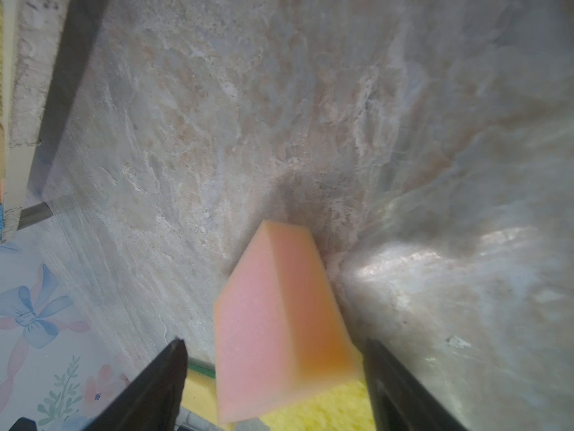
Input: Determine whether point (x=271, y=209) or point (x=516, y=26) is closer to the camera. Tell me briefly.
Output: Closer: point (x=516, y=26)
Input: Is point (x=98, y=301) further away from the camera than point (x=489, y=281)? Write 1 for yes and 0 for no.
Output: 1
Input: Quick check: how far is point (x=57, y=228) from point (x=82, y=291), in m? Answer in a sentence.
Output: The distance is about 0.144 meters.
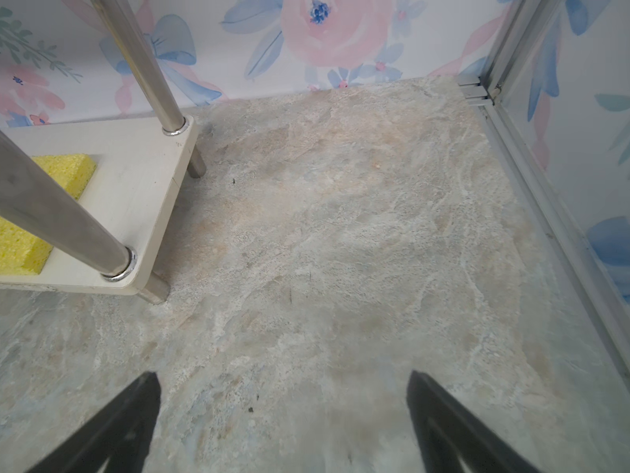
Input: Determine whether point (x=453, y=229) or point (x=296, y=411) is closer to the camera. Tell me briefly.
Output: Closer: point (x=296, y=411)
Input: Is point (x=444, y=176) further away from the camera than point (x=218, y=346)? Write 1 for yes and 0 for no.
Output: 1
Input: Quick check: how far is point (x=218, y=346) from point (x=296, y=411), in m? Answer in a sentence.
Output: The distance is about 0.084 meters.
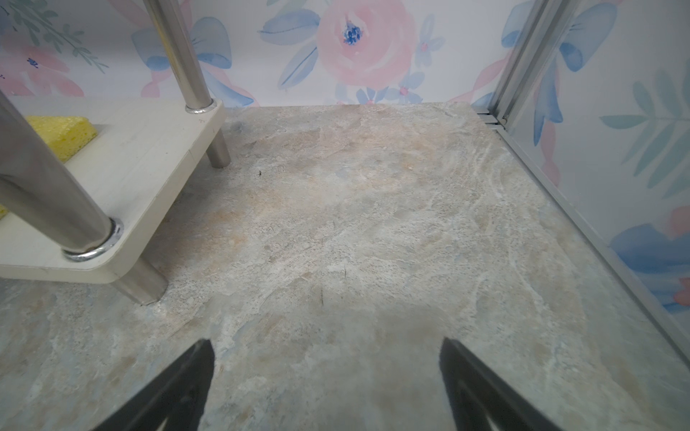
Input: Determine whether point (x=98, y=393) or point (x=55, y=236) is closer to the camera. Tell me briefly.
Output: Closer: point (x=55, y=236)
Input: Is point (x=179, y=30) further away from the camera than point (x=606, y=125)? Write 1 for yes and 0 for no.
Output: 0
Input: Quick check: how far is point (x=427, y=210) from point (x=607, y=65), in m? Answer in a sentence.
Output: The distance is about 0.260 meters.
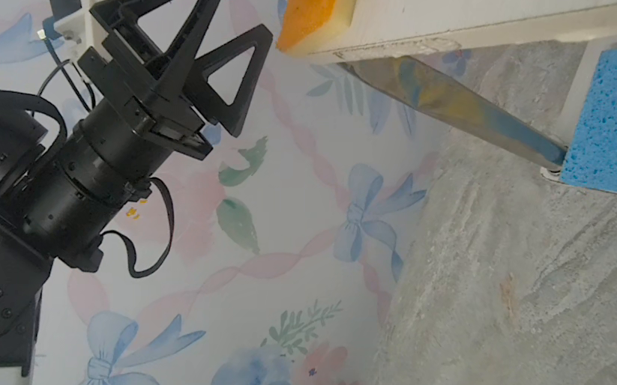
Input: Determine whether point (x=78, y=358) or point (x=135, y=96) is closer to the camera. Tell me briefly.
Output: Closer: point (x=135, y=96)
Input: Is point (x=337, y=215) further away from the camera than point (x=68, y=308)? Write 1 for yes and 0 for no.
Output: 1
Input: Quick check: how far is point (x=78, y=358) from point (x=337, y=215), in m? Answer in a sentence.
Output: The distance is about 0.397 meters.
